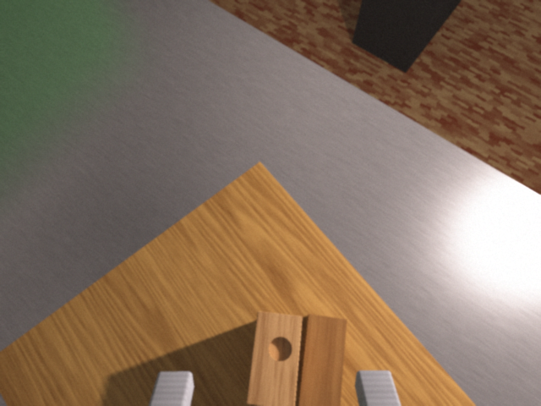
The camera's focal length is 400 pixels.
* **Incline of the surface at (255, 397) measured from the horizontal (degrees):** 0
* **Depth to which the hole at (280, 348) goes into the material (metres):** 0.005
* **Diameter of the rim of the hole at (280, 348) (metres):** 0.016
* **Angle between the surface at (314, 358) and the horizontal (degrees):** 0
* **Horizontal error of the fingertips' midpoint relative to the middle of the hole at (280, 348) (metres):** 0.008
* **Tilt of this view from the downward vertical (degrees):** 20
